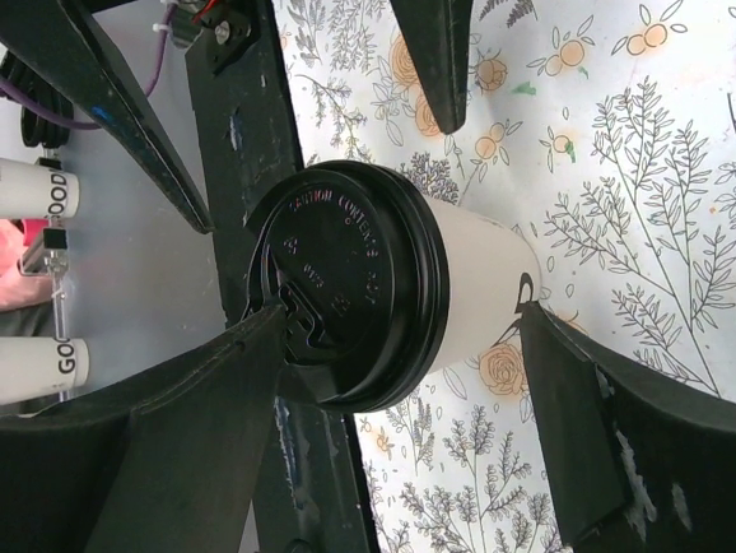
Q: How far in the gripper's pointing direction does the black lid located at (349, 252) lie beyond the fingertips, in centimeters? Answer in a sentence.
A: The remaining forward travel before the fingers are even with the black lid located at (349, 252) is 1.8 centimeters.
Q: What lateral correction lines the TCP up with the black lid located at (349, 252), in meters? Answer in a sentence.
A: The lateral move that lines the hand up with the black lid located at (349, 252) is 0.017 meters to the left.
